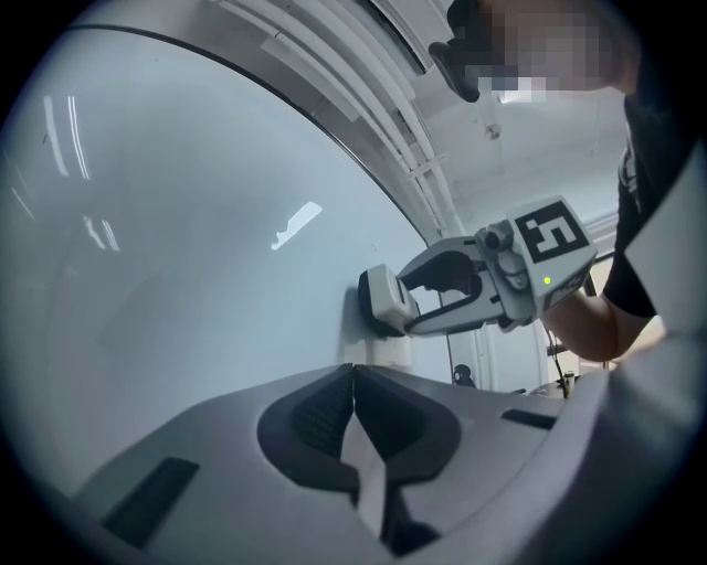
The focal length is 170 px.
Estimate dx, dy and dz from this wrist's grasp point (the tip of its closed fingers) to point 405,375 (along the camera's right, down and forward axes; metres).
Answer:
(0.021, -0.002, -0.027)

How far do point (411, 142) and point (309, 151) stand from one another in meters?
1.427

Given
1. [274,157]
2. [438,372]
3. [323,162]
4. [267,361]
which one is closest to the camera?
[267,361]

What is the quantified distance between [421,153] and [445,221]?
3.318 feet

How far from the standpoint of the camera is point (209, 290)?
81 millimetres

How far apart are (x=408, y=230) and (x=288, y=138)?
0.374 m

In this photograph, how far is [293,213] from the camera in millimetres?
148

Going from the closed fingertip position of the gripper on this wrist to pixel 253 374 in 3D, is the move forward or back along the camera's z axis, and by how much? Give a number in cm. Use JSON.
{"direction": "back", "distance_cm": 2.3}

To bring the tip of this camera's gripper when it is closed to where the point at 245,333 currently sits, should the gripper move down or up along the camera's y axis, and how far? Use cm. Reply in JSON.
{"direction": "up", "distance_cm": 2.1}

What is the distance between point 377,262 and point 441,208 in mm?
2098

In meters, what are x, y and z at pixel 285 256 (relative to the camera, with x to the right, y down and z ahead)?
(-0.056, -0.022, 0.131)

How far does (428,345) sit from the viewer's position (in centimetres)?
33.3

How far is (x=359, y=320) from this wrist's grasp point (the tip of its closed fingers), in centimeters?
7.2

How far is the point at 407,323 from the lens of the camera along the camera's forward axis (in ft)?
0.544

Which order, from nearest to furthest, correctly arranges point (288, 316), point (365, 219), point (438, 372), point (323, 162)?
1. point (288, 316)
2. point (323, 162)
3. point (365, 219)
4. point (438, 372)

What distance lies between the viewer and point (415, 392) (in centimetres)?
6.5

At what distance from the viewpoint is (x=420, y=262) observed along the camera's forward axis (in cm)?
19.5

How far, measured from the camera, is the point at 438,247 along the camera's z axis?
190 mm

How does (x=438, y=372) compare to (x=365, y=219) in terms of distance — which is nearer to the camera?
(x=365, y=219)

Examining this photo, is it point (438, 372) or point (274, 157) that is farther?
point (438, 372)

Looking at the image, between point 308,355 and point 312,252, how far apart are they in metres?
0.093

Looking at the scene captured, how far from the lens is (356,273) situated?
7.91 inches

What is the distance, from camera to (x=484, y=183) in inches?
69.00

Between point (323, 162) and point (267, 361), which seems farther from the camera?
point (323, 162)

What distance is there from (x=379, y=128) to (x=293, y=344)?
144.4cm

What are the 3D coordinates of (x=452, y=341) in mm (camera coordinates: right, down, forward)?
(1175, 705, 1763)

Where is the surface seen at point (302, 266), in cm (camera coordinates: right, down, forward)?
(-4.5, -1.4, 14.1)
